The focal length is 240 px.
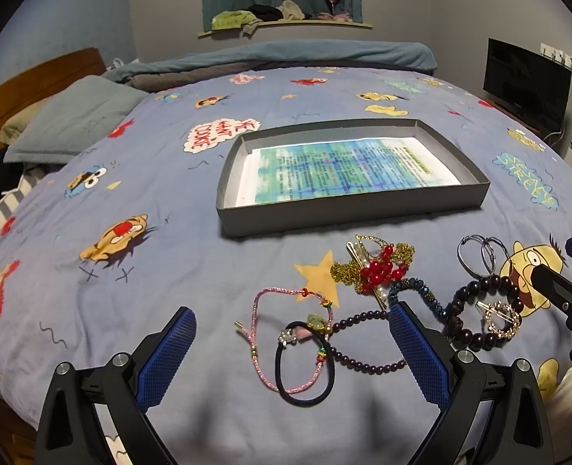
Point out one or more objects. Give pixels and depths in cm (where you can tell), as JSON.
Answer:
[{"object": "small dark bead strand", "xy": [355, 320]}, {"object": "pink cord bracelet", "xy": [258, 318]}, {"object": "grey shallow box", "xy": [352, 216], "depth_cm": 21.8}, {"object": "black hair tie", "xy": [304, 402]}]

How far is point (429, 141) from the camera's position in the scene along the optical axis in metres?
0.309

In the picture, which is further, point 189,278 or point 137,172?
point 137,172

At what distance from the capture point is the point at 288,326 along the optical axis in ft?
0.553

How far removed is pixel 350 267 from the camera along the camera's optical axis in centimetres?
19.5

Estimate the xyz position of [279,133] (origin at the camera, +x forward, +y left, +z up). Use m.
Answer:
(0.346, 0.011, 0.151)

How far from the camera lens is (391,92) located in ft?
1.943

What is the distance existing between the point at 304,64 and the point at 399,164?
101.6 centimetres

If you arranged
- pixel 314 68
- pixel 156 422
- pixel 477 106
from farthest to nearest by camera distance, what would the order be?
pixel 314 68
pixel 477 106
pixel 156 422

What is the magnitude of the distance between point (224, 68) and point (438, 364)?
1.272 metres

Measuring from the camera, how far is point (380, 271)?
0.182 metres

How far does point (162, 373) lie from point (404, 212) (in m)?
0.232

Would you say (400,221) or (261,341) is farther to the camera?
(400,221)

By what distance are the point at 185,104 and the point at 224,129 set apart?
1.205 ft

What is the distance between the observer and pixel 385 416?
4.67 inches

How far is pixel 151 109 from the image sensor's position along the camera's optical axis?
26.69 inches

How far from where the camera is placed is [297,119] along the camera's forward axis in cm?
44.2

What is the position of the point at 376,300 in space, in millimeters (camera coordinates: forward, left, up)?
(178, -73, -54)
